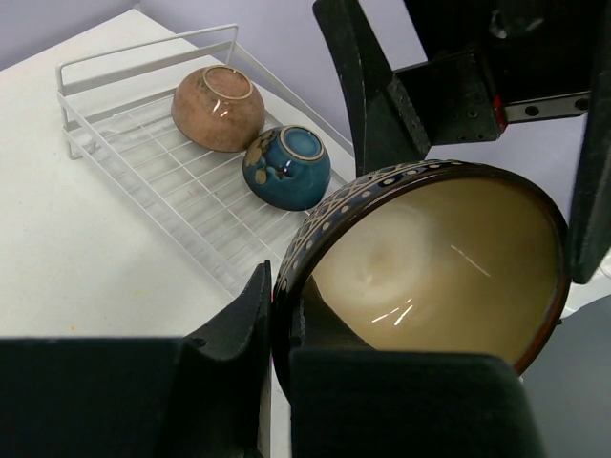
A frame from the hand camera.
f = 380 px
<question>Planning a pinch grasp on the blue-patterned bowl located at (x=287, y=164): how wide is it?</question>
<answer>roughly 11.3 cm</answer>
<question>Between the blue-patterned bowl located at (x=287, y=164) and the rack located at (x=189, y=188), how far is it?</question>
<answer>About 14.8 cm.</answer>
